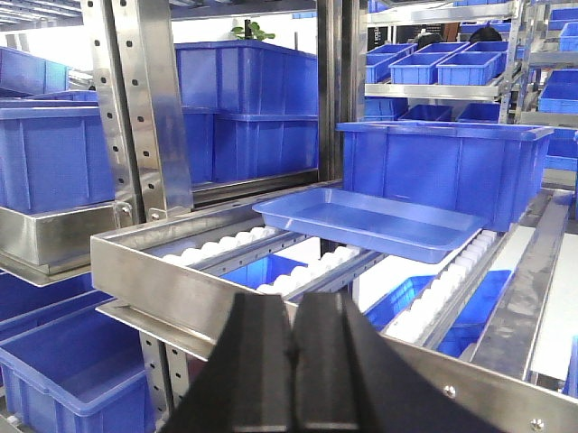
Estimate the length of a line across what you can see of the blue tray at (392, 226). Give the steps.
Real size ≈ 32.8 cm
Opposite edges: (270, 200), (465, 242)
Size in the image = sqrt((465 - 270)^2 + (242 - 200)^2) = 199 px
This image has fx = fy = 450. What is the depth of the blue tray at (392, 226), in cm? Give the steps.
Depth = focal length * real size / size in the image = 450 * 32.8 / 199 = 74.2 cm
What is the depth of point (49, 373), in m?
1.094
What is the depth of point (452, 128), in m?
0.759
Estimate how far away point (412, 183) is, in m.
0.820
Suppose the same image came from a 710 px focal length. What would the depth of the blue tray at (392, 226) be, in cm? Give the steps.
Depth = focal length * real size / size in the image = 710 * 32.8 / 199 = 117.0 cm
